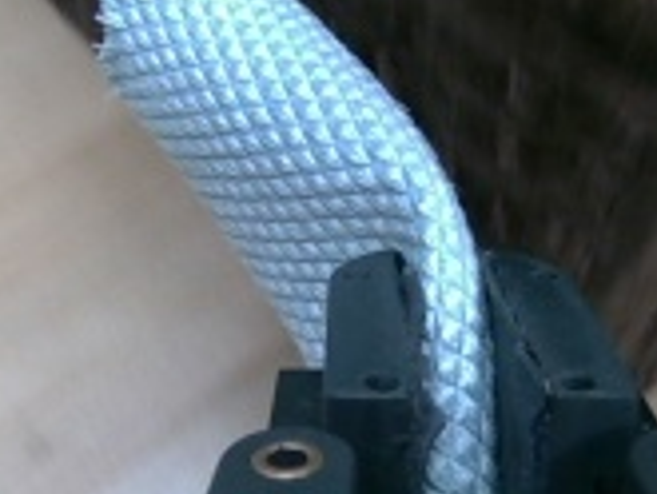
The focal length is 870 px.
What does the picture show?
A close-up of a dark gripper pinching a light blue-grey woven material.

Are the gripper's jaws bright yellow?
No, the jaws are dark, close to black.

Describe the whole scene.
A pale blue-grey woven piece with a diamond-like texture is held between two dark gripper jaws. It bends and narrows where it passes between the jaws. Behind it are a light, wood-toned surface on the left and a blurry dark brown area on the right.

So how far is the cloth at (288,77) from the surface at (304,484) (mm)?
61 millimetres

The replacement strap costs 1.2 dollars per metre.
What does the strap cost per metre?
1.2 dollars

